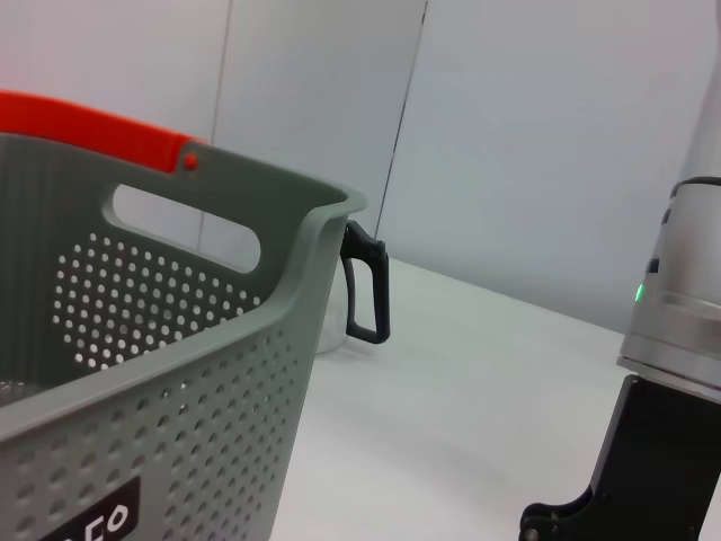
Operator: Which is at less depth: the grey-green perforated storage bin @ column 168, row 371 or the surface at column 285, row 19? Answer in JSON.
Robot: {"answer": "grey-green perforated storage bin @ column 168, row 371"}
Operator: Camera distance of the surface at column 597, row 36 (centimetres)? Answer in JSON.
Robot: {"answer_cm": 81.4}
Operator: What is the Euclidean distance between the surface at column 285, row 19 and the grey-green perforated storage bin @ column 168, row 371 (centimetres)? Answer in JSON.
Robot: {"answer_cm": 51.1}
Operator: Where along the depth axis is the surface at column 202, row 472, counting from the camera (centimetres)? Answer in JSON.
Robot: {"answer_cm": 25.9}
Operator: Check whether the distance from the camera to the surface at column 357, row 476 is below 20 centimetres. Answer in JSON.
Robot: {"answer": false}
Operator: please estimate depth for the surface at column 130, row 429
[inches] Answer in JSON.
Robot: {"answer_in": 8.2}
